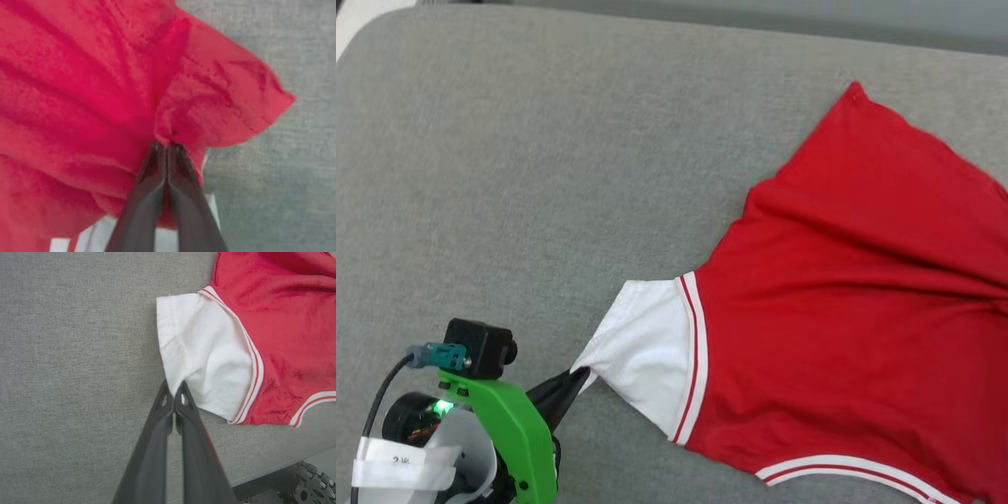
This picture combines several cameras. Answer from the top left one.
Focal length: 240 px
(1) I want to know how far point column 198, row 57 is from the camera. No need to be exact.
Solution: 3 in
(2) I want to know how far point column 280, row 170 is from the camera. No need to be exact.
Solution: 4 in
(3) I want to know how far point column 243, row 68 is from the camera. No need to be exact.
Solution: 3 in
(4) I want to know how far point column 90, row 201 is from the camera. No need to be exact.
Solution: 4 in
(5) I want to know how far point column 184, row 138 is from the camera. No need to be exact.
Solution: 4 in
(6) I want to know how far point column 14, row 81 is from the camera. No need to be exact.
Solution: 4 in
